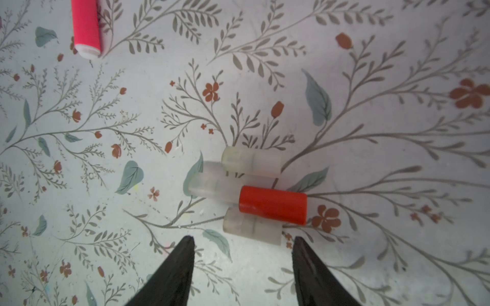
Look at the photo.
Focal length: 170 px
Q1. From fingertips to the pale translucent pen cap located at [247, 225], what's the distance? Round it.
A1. Close to 2 centimeters.

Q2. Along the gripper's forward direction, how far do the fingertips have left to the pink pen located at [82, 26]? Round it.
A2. Looks like 10 centimeters.

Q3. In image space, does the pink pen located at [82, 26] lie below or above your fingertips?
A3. In the image, the pink pen located at [82, 26] is above the fingertips.

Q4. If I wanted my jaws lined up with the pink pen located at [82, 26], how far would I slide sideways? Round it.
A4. Should be 12 centimeters to the left.

